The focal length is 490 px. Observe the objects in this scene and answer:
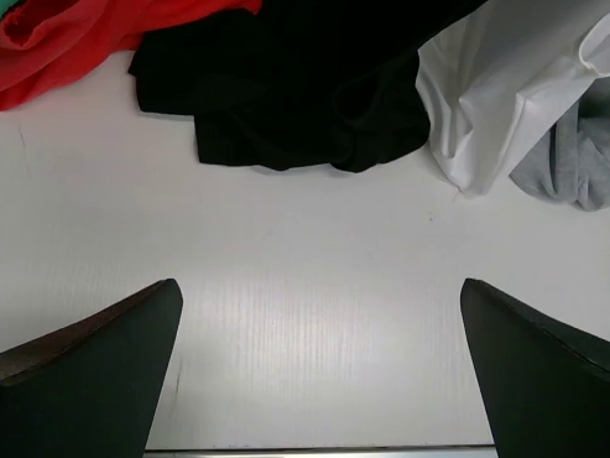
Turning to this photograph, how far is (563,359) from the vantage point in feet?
0.28

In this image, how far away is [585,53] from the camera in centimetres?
29.7

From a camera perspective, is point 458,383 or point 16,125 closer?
point 16,125

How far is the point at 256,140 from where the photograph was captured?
0.40 meters

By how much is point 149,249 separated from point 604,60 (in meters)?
0.34

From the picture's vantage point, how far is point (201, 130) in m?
0.40

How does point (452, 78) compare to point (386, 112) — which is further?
point (452, 78)

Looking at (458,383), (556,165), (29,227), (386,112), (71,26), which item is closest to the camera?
(71,26)

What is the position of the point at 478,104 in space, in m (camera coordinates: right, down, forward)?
(0.150, -0.108, 0.414)

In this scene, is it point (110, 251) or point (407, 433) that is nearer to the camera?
point (110, 251)

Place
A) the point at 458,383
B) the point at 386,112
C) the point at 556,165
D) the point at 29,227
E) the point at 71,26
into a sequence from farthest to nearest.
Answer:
the point at 556,165
the point at 458,383
the point at 386,112
the point at 29,227
the point at 71,26

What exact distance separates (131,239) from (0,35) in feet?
0.51

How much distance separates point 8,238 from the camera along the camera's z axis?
0.35 metres

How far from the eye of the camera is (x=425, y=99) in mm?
460

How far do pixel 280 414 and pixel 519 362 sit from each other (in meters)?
0.31

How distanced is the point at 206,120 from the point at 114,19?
0.320ft

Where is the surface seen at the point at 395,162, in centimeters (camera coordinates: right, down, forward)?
(8.6, -6.3, 45.8)

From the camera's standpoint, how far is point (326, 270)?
1.368ft

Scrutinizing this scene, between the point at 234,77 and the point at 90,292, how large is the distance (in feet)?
0.65

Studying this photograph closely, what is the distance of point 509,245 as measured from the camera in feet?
1.57

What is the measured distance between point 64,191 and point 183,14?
16.8 cm

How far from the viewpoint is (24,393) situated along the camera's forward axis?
0.245ft

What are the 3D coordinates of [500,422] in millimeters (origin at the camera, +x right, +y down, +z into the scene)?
(48, 47, 115)
